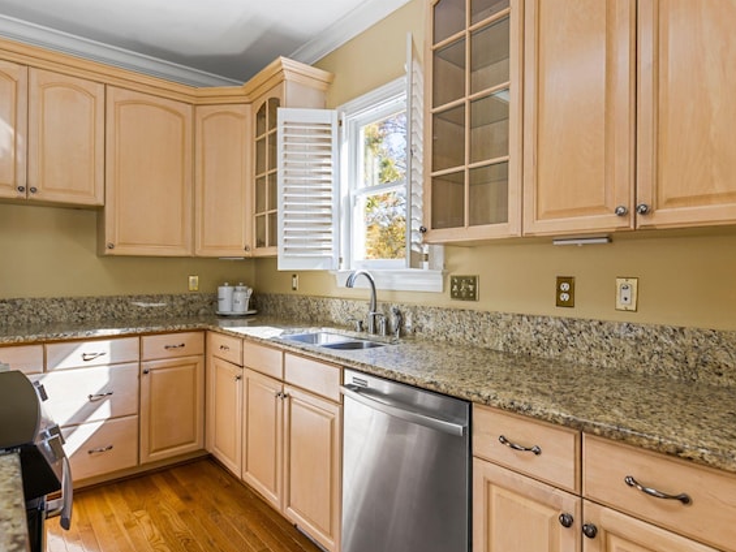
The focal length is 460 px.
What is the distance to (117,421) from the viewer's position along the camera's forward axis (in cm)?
262

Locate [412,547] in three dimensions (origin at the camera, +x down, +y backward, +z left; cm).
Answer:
(87, -148, -14)

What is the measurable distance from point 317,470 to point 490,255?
1.17 metres

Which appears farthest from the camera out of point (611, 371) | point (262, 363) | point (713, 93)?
point (262, 363)

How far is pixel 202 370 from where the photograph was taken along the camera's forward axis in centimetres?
289

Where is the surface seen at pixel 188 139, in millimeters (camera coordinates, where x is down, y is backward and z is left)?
(-923, -3135, 1220)

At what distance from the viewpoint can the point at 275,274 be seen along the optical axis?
346 cm

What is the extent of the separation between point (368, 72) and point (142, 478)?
2.72 meters

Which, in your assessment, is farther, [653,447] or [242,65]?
[242,65]

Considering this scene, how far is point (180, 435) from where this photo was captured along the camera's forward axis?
2822 mm

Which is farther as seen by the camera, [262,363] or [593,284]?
[262,363]

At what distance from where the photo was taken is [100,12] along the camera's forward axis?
267 cm

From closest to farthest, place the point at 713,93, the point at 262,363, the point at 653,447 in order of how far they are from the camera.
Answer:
the point at 653,447 → the point at 713,93 → the point at 262,363

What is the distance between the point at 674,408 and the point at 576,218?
58cm

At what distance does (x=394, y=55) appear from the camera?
252 cm

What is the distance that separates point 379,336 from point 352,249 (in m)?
0.68

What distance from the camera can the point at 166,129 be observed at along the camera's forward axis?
3052 mm

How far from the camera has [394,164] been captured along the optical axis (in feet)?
8.47

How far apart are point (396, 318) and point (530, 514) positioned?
1.25m

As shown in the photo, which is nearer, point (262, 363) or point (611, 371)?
point (611, 371)

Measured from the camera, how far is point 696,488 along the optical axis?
92 centimetres

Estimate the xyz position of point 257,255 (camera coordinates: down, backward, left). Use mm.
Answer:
(-136, -3126, 749)

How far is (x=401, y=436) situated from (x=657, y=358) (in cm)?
85
